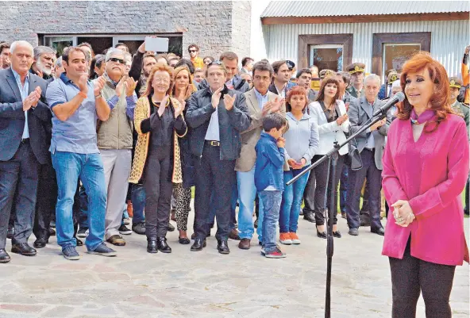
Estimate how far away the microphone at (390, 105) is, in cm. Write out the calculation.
Opposite edges: (374, 116), (402, 93)
Actual span across the line of sight ≈ 22.1 cm
Apparent span = √((402 − 374)² + (116 − 93)²) = 36 px
Focal length ≈ 660 px
Distance from the camera = focal length × actual span ÷ apparent span = 660 × 22.1 ÷ 36 = 405.2 cm
